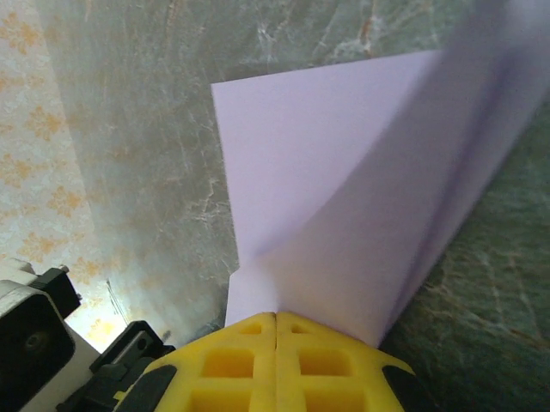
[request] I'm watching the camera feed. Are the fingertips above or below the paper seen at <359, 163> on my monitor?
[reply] below
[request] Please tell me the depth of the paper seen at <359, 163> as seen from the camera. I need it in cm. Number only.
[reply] 7
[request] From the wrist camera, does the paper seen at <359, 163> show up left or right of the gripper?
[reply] right
